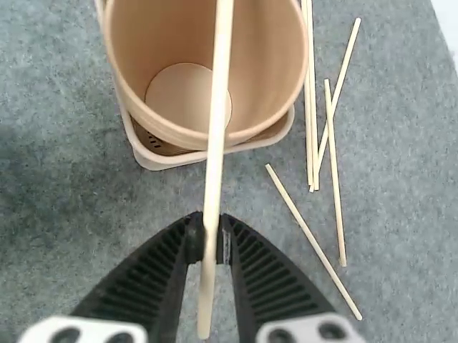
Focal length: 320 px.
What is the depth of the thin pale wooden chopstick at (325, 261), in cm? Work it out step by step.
Actual span ~ 20.2 cm
Endpoints: (266, 164), (360, 319)
Apparent span = sqrt((360 - 266)**2 + (319 - 164)**2) = 181 px
Depth = focal length * actual span / apparent span = 320 * 20.2 / 181 = 35.7 cm
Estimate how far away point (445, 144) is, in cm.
40.1
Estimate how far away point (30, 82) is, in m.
0.271
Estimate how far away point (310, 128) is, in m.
0.344
